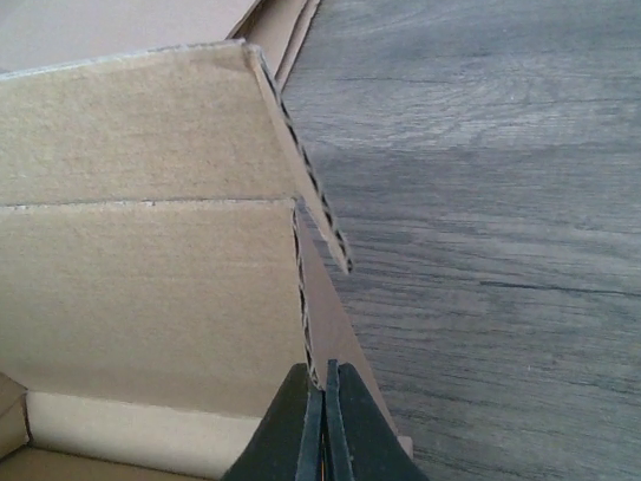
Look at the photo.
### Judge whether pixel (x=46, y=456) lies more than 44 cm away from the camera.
No

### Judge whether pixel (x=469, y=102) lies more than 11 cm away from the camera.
Yes

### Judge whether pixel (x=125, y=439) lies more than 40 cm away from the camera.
No

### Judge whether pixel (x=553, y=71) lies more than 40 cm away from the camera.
No

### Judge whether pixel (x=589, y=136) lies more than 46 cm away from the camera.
No

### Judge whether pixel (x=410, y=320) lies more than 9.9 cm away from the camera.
Yes

